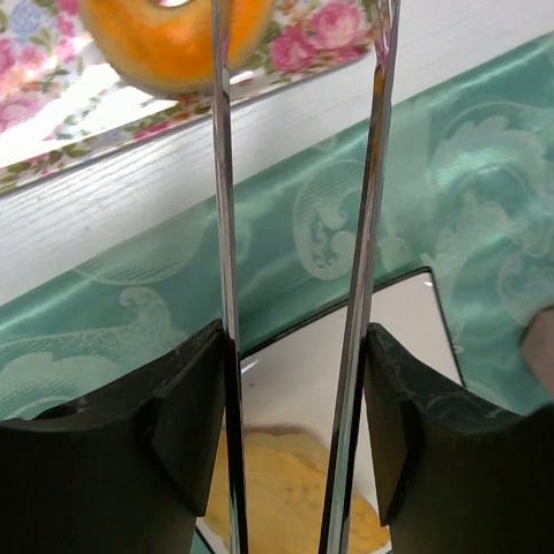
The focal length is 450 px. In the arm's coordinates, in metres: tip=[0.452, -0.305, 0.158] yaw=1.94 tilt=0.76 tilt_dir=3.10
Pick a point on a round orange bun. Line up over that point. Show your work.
Round orange bun: pixel (157, 45)
Where the gripper would land: (227, 267)
Error right in the image ≈ -0.034 m
Error up in the image ≈ 0.109 m
Image right, in the arm's axes = (cos(yaw), sin(yaw)) = (cos(1.94), sin(1.94)) = (-0.361, 0.933)
Image up, in the arm's axes = (-sin(yaw), cos(yaw)) = (-0.933, -0.361)
Move = error right * image right + error up * image up = -0.034 * (-0.361, 0.933) + 0.109 * (-0.933, -0.361) = (-0.089, -0.071) m
Goal = tip + move = (0.452, -0.305) + (-0.089, -0.071) = (0.363, -0.376) m
Distance to move = sqrt((-0.089)^2 + (-0.071)^2) = 0.114 m
Lined up already (within 0.02 m)? 0.114 >= 0.02, so no
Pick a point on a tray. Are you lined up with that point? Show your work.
Tray: pixel (39, 104)
Where the gripper would land: (227, 267)
Error right in the image ≈ -0.091 m
Error up in the image ≈ 0.088 m
Image right, in the arm's axes = (cos(yaw), sin(yaw)) = (cos(1.94), sin(1.94)) = (-0.361, 0.933)
Image up, in the arm's axes = (-sin(yaw), cos(yaw)) = (-0.933, -0.361)
Move = error right * image right + error up * image up = -0.091 * (-0.361, 0.933) + 0.088 * (-0.933, -0.361) = (-0.049, -0.117) m
Goal = tip + move = (0.452, -0.305) + (-0.049, -0.117) = (0.403, -0.422) m
Distance to move = sqrt((-0.049)^2 + (-0.117)^2) = 0.127 m
Lined up (within 0.02 m)? 0.127 >= 0.02, so no
